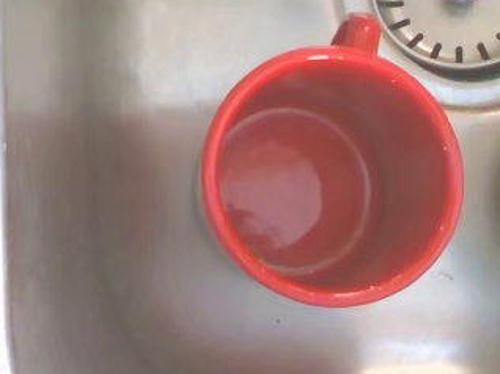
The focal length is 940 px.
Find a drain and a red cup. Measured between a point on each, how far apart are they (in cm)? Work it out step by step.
Drain: pixel (470, 2), depth ≈ 42.2 cm
Red cup: pixel (334, 178), depth ≈ 41.4 cm
Offset in the image plane ≈ 10.0 cm
Depth offset = 42.2 - 41.4 = 0.8 cm
Total distance = √(offset in the image plane² + depth offset²) = √(10.0² + 0.8²) = 10.0 cm
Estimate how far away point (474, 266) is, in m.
0.41
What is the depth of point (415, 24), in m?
0.42
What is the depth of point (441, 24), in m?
0.42
